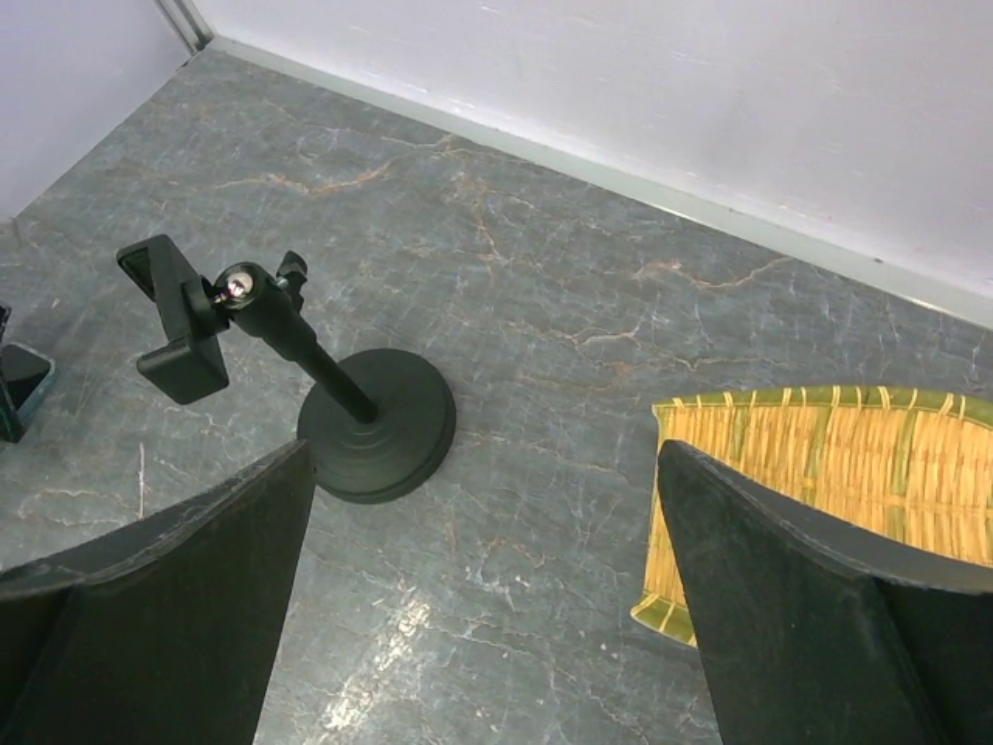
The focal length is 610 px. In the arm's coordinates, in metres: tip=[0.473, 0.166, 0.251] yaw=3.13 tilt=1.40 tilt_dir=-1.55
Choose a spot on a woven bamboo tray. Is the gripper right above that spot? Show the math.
Woven bamboo tray: at (894, 461)
Going straight down, the gripper lands at: (557, 611)
Gap right in the picture ≈ 0.194 m
Gap up in the picture ≈ 0.069 m
Picture right, in the arm's axes = (cos(yaw), sin(yaw)) = (cos(3.13), sin(3.13)) = (-1.000, 0.012)
Picture up, in the arm's axes = (-sin(yaw), cos(yaw)) = (-0.012, -1.000)
Move = gap right × picture right + gap up × picture up = 0.194 × (-1.000, 0.012) + 0.069 × (-0.012, -1.000) = (-0.195, -0.067) m
Target = tip + move = (0.473, 0.166) + (-0.195, -0.067) = (0.278, 0.099) m
Length of the move = √((-0.195)² + (-0.067)²) = 0.206 m
Lined up (within 0.02 m)? 0.206 ≥ 0.02, so no
